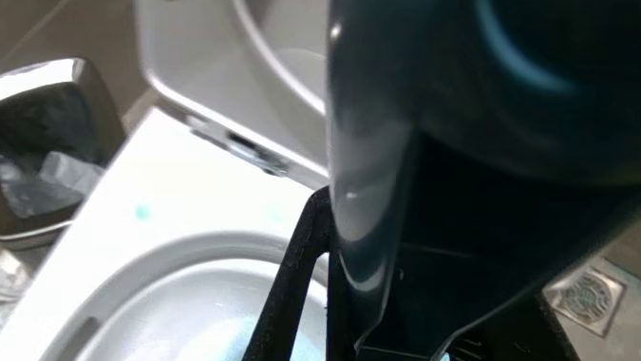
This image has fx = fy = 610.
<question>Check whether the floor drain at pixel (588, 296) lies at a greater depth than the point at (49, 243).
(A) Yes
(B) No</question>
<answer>(A) Yes</answer>
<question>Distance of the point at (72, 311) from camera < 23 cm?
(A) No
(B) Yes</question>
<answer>(A) No</answer>
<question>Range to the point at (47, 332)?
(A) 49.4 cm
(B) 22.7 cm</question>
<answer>(A) 49.4 cm</answer>
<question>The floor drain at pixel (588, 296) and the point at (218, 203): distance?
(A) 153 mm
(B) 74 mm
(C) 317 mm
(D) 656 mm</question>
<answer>(D) 656 mm</answer>
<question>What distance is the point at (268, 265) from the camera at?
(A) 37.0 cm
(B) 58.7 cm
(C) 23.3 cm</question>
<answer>(B) 58.7 cm</answer>
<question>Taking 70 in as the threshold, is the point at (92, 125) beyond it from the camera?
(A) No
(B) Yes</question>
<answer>(A) No</answer>
